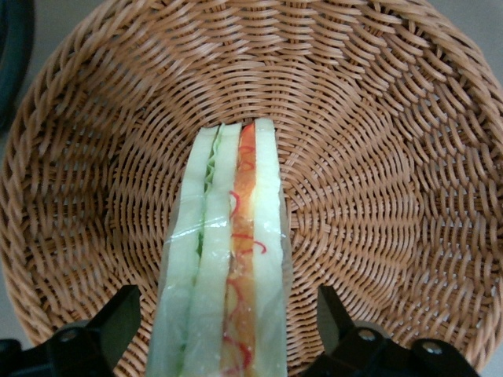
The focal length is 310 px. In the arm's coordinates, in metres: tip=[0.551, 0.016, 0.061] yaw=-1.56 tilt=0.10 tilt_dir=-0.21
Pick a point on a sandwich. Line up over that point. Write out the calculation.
Sandwich: at (224, 268)
Spot straight below the gripper: (231, 290)
Gap right in the picture ≈ -0.001 m
Gap up in the picture ≈ 0.024 m
Picture right, in the arm's axes = (cos(yaw), sin(yaw)) = (cos(-1.56), sin(-1.56)) = (0.011, -1.000)
Picture up, in the arm's axes = (-sin(yaw), cos(yaw)) = (1.000, 0.011)
Move = gap right * picture right + gap up * picture up = -0.001 * (0.011, -1.000) + 0.024 * (1.000, 0.011) = (0.024, 0.001) m
Goal = tip + move = (0.551, 0.016) + (0.024, 0.001) = (0.575, 0.017) m
Distance to move = sqrt(0.024^2 + 0.001^2) = 0.024 m
Lined up before the move (within 0.02 m)? 0.024 >= 0.02, so no
